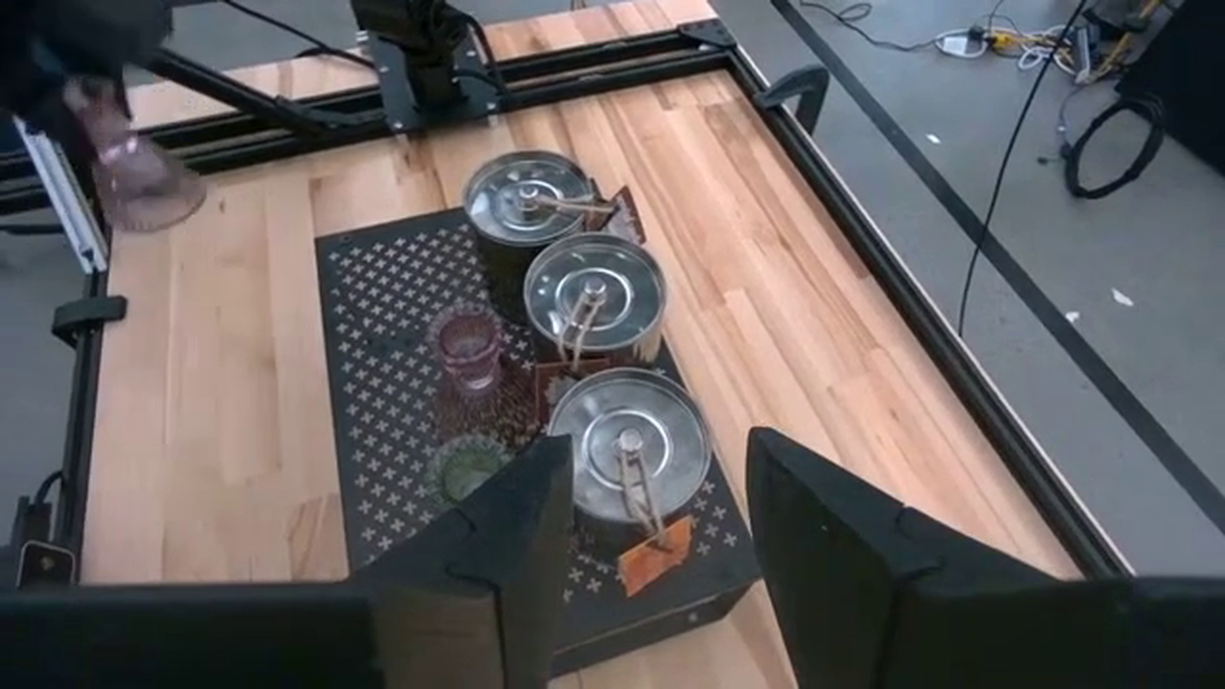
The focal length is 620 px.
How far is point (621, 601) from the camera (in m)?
0.329
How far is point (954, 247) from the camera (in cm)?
176.8
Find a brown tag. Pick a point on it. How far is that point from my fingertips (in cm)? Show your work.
Where the fingertips would meet: at (668, 453), depth ≈ 10.9 cm
Brown tag: at (647, 557), depth ≈ 27.5 cm
Forward = object depth − fingertip depth = 27.5 − 10.9 = 16.6 cm
Right of the fingertips ≈ 0.7 cm
Down from the fingertips ≈ 7.5 cm
Distance = √(forward² + right² + down²) = √(16.6² + 0.7² + 7.5²) = 18.2 cm
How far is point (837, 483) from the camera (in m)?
0.081
